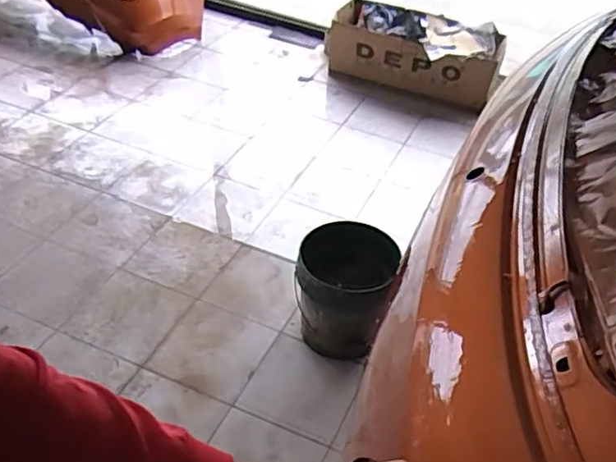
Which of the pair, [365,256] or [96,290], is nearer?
[365,256]

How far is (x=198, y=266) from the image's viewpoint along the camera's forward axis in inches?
81.10

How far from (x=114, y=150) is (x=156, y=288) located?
742 mm

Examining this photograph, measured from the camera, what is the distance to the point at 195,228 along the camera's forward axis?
2.226m

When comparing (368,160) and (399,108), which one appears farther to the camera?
(399,108)

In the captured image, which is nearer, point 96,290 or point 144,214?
point 96,290

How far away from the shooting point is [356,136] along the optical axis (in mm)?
2671

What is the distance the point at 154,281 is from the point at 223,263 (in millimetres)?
231

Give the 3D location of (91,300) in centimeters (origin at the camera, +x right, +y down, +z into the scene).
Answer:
(-67.0, 22.0, 193.9)

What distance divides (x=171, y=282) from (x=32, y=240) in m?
0.496

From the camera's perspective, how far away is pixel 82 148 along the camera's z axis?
247.4 cm

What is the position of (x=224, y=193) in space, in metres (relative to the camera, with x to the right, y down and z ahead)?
(-0.310, -0.137, 2.347)

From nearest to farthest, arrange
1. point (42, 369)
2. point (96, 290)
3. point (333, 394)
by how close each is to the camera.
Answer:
point (42, 369) → point (333, 394) → point (96, 290)

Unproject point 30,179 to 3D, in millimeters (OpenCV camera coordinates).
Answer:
(-1003, -181, 2321)

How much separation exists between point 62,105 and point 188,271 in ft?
3.498

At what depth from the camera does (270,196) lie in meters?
2.322

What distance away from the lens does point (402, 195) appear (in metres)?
2.403

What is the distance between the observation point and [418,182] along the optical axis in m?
2.465

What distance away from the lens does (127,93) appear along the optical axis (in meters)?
2.823

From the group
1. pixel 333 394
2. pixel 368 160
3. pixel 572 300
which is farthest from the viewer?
pixel 368 160

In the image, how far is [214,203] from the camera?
2.303 meters

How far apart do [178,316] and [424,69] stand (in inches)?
62.85

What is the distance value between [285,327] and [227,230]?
1.628ft
